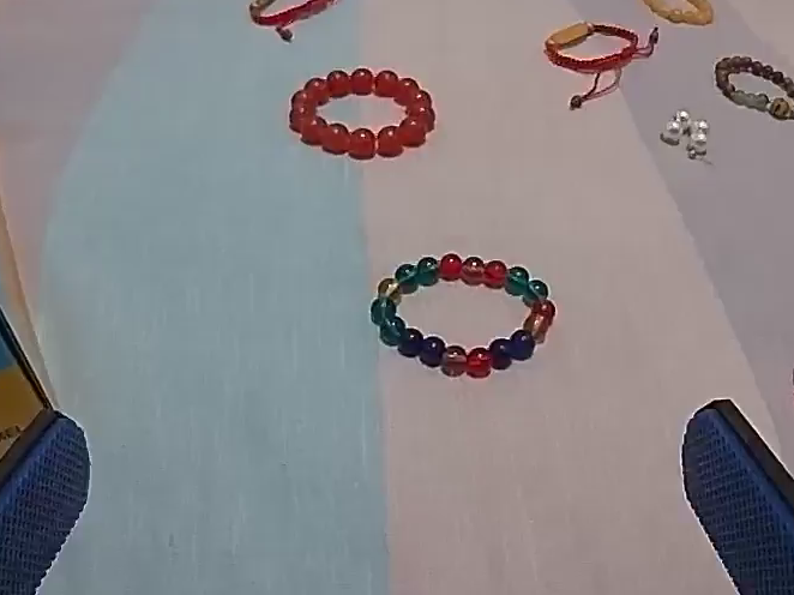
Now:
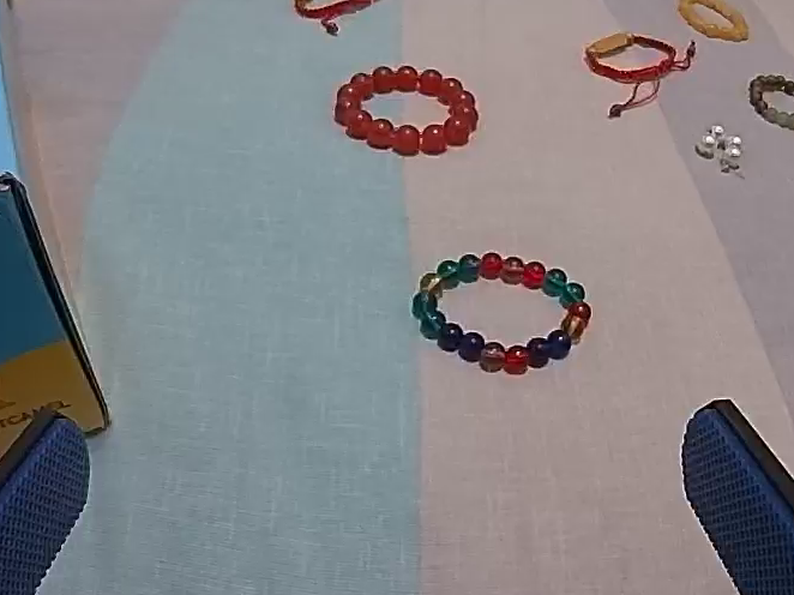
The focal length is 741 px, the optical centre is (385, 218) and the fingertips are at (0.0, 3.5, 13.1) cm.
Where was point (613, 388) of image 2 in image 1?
[581, 390]
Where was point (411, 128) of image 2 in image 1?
[366, 131]
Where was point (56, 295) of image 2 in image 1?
[1, 322]
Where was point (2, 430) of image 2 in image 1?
out of view
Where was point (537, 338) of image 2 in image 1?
[499, 339]
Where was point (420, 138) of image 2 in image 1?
[375, 141]
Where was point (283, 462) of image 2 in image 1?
[245, 487]
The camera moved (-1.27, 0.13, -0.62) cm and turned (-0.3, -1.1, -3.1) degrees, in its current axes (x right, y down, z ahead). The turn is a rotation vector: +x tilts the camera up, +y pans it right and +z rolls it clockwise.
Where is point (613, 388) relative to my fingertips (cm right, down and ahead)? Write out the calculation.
In image 1: (581, 390)
Lens distortion: too large to triangulate
Depth ≈ 27.1 cm
Right of the camera ≈ 8.8 cm
Down from the camera ≈ 6.5 cm
From the fingertips = (right, down, depth) − fingertips = (8.8, 6.5, 27.1) − (0.0, 3.5, 13.1) = (8.8, 3.0, 14.0) cm
Would closing now pinch that exact spot? no
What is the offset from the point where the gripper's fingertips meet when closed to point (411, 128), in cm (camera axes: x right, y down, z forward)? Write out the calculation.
In image 1: (366, 131)
Lens distortion: small
With the camera's turn undone = (366, 131) rotated by (0.3, 1.1, 3.1) degrees = (385, 127)
Parallax in x = 385 − 411 = -26 px
Pixels from centre = 385 − 385 = 0 px
Depth = (focal length × move right − pixels from centre × move ahead) / parallax = (741 × (-1.27) − 0 × (-0.62)) / (-26) = (-941.07 − 0) / (-26) = -941.07 / (-26) = 36.2 cm
Right of the camera = (x − centre x) × depth / focal length = (411 − 385) × 36.2 / 741 = 1.3 cm
Down from the camera = (y − centre y) × depth / focal length = (128 − 218) × 36.2 / 741 = -4.4 cm
From the fingertips = (right, down, depth) − fingertips = (1.3, -4.4, 36.2) − (0.0, 3.5, 13.1) = (1.3, -7.9, 23.1) cm
Would closing now pinch that exact spot? no
